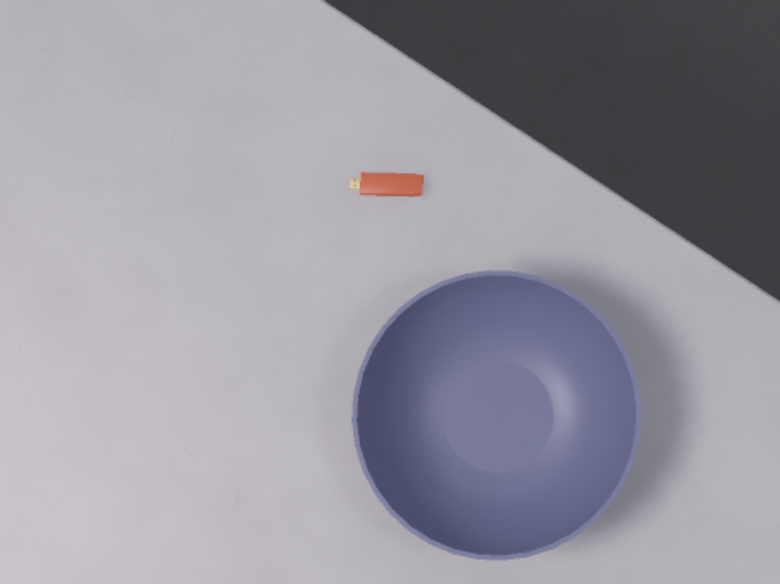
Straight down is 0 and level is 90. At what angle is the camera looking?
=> 8°
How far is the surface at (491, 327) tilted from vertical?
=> 52°
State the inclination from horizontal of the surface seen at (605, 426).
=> 50°
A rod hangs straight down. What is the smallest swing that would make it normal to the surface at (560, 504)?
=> 50°
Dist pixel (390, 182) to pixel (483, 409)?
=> 16 cm
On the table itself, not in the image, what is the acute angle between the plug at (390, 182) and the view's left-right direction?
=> 2°
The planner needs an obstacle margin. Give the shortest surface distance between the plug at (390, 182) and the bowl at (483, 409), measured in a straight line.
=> 8 cm
